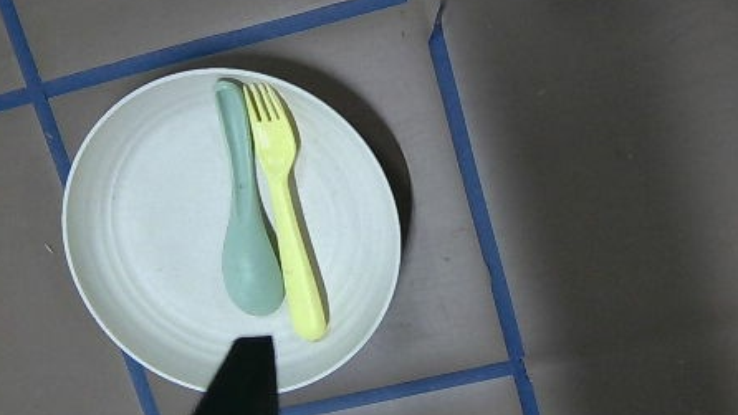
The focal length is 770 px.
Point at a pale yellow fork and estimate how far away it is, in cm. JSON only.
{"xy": [287, 227], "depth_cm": 45.4}
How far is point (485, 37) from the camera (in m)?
0.436
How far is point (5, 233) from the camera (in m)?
0.476
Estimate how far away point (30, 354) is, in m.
0.491
